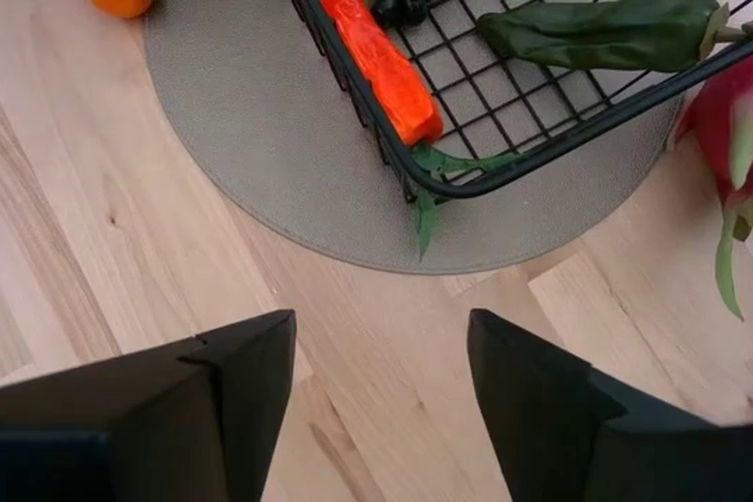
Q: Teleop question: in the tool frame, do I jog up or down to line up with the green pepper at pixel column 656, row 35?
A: up
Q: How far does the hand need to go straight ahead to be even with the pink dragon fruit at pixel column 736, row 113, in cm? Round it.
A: ~16cm
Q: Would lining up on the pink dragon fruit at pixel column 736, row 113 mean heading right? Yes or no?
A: yes
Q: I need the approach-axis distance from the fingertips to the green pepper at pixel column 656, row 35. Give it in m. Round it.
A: ~0.17m
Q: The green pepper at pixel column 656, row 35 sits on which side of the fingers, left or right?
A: right
